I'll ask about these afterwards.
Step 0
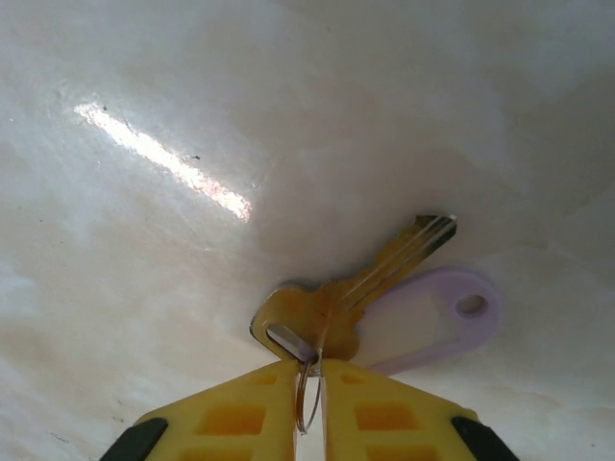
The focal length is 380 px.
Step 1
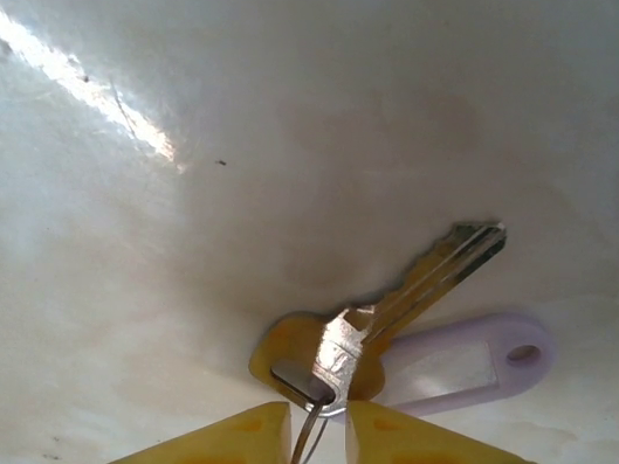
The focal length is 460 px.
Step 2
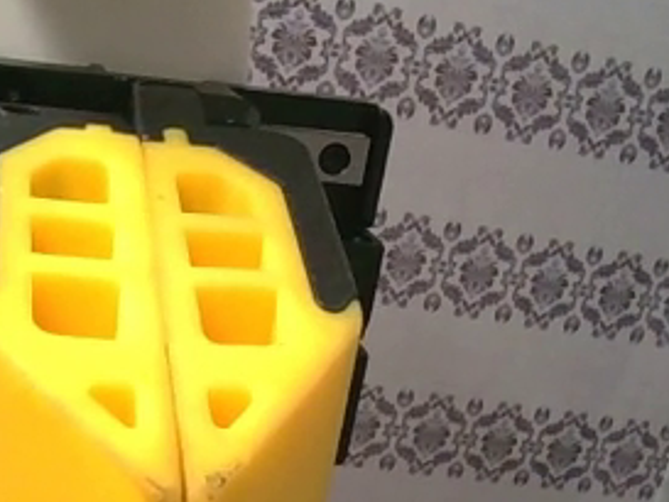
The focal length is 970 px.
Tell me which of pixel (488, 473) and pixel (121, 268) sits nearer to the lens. pixel (121, 268)
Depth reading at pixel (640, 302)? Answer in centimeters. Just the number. 80
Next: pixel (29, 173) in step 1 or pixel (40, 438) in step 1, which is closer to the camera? pixel (29, 173) in step 1
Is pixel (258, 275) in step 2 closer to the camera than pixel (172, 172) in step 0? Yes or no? No
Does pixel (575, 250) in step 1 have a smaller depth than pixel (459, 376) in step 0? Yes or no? Yes
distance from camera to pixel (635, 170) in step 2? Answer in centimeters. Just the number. 77
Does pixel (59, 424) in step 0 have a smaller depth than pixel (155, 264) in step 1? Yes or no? No
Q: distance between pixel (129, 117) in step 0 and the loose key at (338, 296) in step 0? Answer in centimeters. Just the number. 6
